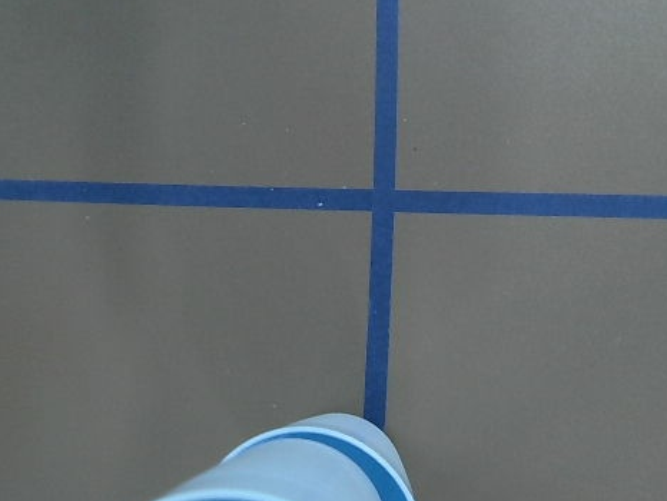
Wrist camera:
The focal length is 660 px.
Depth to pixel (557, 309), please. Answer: 286 mm
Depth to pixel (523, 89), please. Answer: 293 mm
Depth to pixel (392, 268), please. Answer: 297 mm
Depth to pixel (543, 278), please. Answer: 287 mm
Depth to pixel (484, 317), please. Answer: 290 mm
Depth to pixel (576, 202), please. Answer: 287 mm
